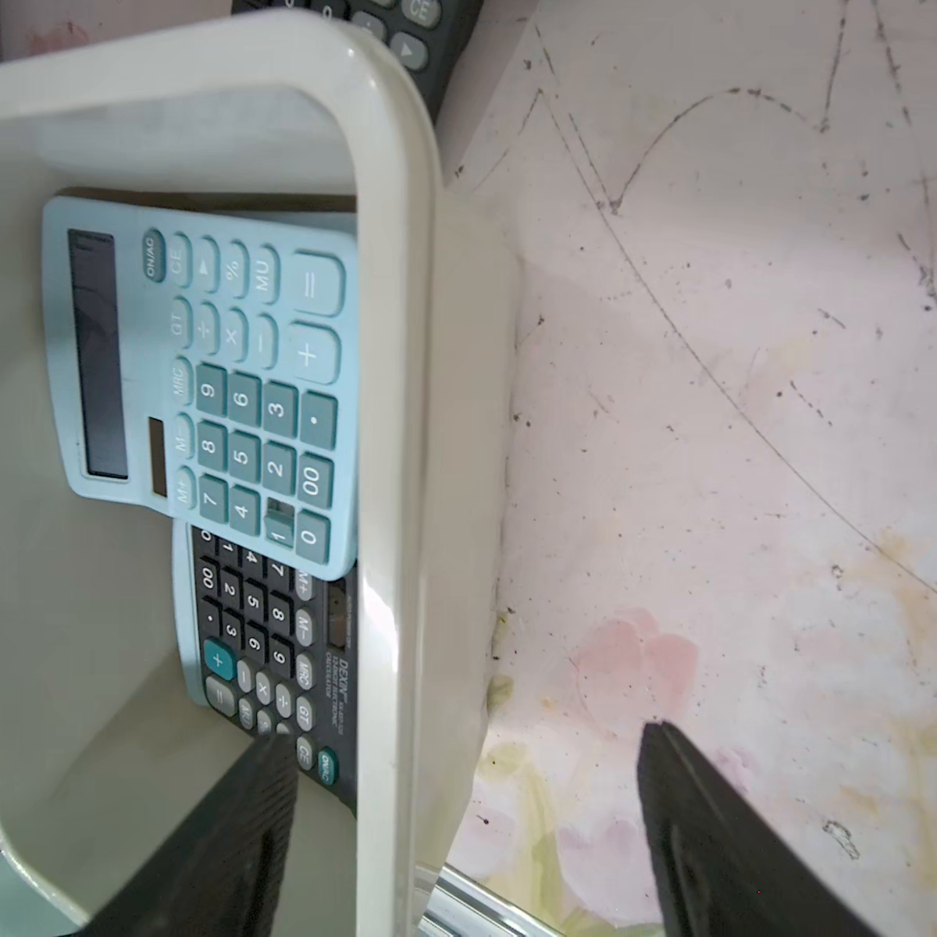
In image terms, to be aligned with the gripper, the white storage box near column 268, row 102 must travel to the right.
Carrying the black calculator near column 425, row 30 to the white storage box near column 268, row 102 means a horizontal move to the left in the frame.
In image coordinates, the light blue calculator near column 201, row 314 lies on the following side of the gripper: left.
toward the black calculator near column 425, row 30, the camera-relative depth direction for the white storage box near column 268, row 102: farther
